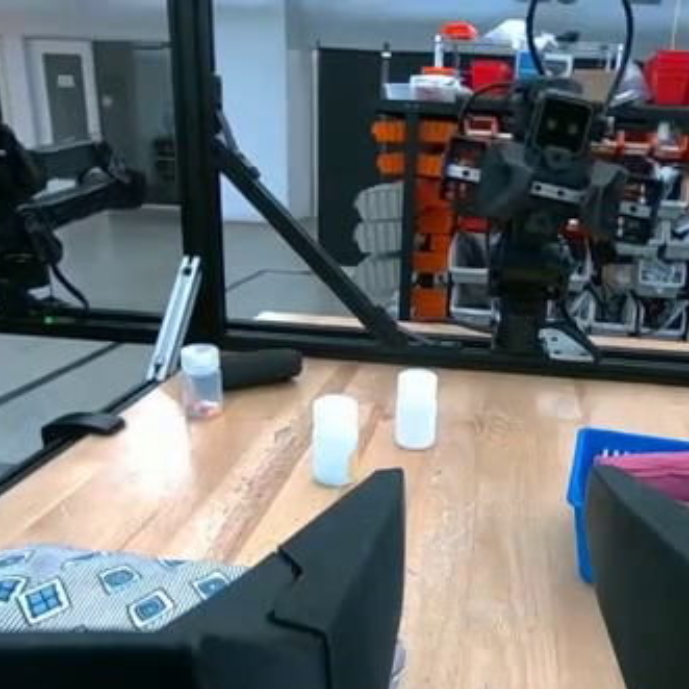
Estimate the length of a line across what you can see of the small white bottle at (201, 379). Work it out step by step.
Real span: about 6.6 cm
Edges: (201, 344), (201, 417)
Span in the image = 417 - 344 = 73 px
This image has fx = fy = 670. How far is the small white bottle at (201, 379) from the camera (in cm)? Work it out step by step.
Depth = focal length * real span / span in the image = 670 * 6.6 / 73 = 60.6 cm
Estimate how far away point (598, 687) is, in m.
0.325
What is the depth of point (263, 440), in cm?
56.8
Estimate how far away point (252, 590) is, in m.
0.066
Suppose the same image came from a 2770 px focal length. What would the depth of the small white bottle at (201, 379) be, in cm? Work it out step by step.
Depth = focal length * real span / span in the image = 2770 * 6.6 / 73 = 250.4 cm
